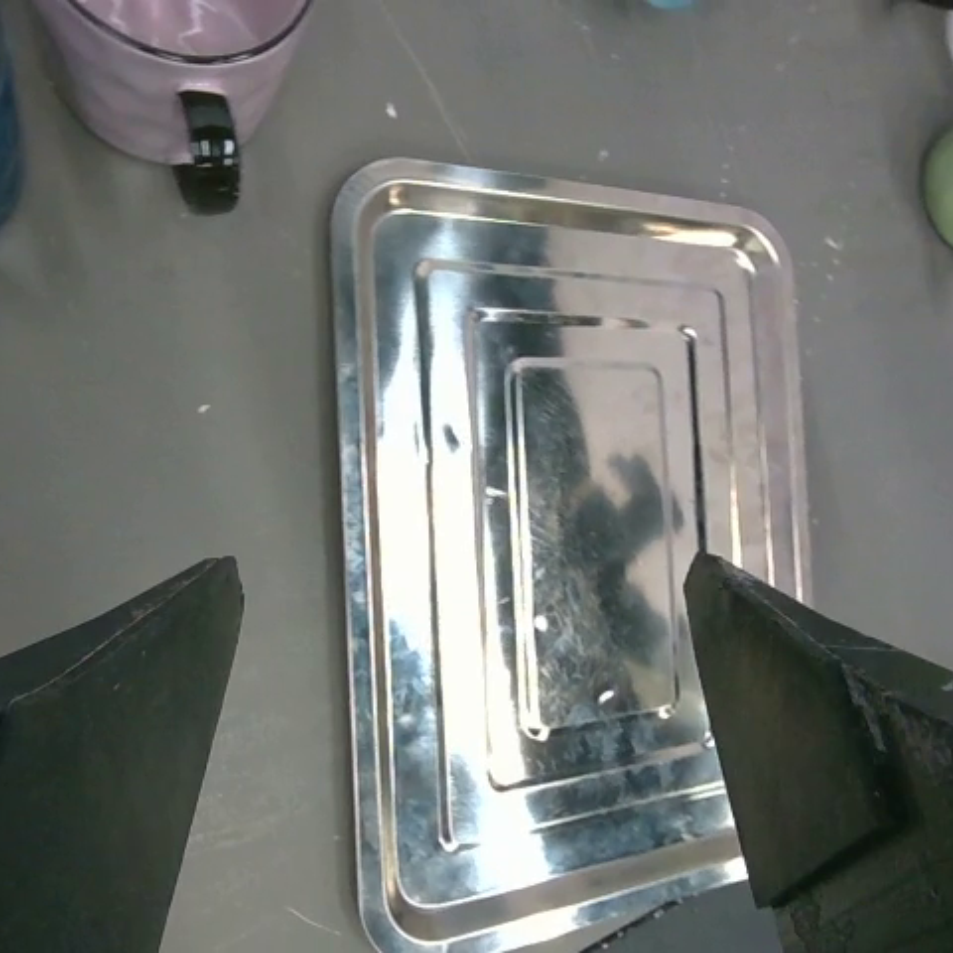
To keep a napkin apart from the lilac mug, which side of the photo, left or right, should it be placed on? right
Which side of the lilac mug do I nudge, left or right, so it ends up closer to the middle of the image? left
